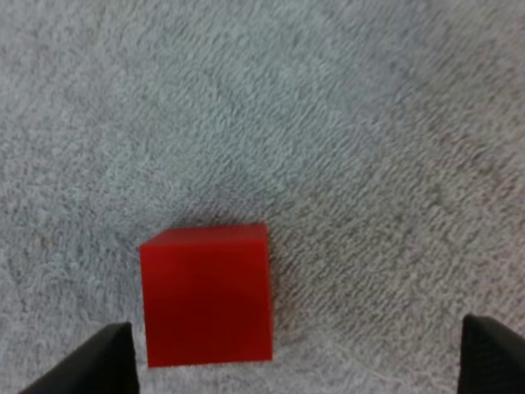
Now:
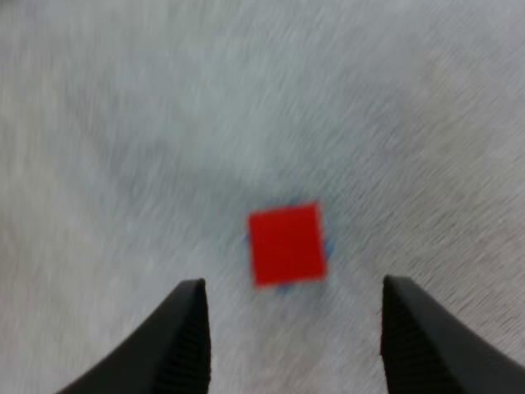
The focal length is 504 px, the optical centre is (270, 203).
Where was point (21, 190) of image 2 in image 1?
out of view
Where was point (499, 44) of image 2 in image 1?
out of view
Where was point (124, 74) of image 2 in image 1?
out of view
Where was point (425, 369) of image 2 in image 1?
on the gripper
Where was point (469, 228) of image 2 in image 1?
out of view
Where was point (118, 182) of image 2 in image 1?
out of view
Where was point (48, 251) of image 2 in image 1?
out of view
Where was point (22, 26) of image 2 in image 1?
out of view
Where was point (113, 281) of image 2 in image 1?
out of view
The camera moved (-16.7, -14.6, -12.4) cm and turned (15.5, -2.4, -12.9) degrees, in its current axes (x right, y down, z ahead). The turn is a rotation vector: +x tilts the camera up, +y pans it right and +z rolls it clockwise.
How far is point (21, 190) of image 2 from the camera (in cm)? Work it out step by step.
Same point in image 1: out of view, so can't triangulate
Depth by eye: about 33.4 cm
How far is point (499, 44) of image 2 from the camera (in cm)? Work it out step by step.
Same point in image 1: out of view, so can't triangulate
Depth by eye: about 31.5 cm
